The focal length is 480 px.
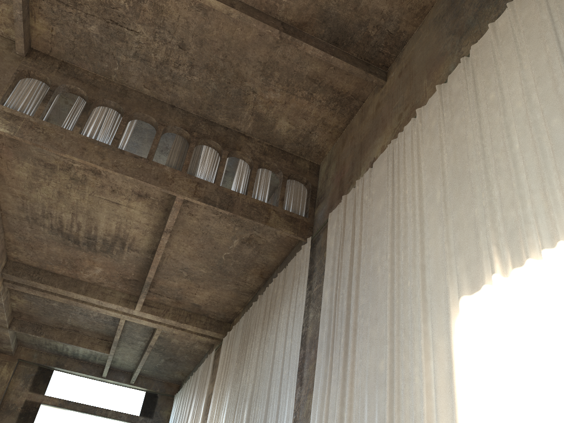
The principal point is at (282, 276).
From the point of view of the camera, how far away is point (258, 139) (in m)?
13.6

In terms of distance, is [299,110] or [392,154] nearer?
[392,154]

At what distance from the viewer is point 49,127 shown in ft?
36.5

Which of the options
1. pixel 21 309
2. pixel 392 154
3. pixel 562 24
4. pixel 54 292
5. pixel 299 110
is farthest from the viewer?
pixel 21 309

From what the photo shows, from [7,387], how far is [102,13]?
1906 centimetres

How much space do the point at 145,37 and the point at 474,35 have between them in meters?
7.37

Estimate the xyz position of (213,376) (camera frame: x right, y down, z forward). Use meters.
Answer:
(-2.69, 3.90, 18.96)

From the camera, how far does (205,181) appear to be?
12.2 m

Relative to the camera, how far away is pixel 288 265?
13.4 metres

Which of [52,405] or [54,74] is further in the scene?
[52,405]

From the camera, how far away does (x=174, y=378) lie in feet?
83.1

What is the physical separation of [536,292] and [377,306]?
127 inches

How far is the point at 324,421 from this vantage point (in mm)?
8346

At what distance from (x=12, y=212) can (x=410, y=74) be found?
11.6 meters

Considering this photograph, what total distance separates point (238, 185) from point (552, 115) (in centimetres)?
868

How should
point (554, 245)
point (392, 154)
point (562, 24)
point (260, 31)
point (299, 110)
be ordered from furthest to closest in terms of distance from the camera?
point (299, 110)
point (260, 31)
point (392, 154)
point (562, 24)
point (554, 245)

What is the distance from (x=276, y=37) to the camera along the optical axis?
415 inches

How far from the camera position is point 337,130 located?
42.6 feet

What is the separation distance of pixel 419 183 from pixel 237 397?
8765mm

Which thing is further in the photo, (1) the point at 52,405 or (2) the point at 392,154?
(1) the point at 52,405

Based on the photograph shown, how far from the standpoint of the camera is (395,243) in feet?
26.1

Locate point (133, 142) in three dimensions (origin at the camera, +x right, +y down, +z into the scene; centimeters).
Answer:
(-526, -475, 1716)

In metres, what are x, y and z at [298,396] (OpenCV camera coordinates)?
(0.36, 2.55, 10.31)
